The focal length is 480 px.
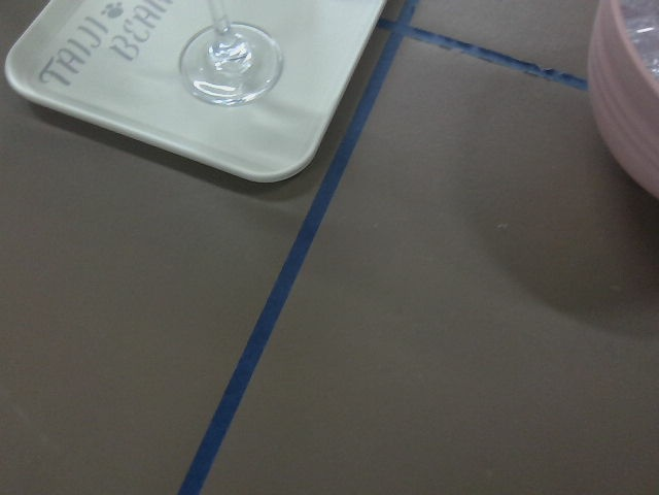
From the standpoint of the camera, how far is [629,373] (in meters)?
0.259

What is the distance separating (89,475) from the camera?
24.4 centimetres

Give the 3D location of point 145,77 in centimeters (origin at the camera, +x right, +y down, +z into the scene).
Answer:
(-12.7, -11.8, 32.9)

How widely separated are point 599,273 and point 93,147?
32.3 cm

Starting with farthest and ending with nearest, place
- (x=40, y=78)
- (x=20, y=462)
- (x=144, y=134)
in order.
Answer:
(x=40, y=78) > (x=144, y=134) > (x=20, y=462)

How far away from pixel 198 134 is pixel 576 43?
0.273 meters

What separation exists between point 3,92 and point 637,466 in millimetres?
448

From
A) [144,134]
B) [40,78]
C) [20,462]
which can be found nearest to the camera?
[20,462]

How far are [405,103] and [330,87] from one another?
0.052 metres

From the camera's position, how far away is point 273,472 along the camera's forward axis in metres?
0.244

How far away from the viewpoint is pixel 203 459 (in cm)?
24.6

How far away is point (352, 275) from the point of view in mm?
280

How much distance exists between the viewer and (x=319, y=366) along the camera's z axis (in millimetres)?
262

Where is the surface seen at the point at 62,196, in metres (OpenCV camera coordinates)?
(-0.167, -0.034, 0.299)

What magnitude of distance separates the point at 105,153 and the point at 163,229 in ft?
0.228

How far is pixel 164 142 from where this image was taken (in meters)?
0.306

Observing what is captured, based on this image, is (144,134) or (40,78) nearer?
(144,134)

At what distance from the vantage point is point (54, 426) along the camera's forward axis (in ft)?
0.827

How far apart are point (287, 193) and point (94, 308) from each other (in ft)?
0.430

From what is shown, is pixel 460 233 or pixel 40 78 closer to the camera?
pixel 460 233

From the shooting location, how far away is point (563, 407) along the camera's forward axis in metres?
0.253

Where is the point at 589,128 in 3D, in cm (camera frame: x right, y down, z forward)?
(17.1, -8.0, 31.6)
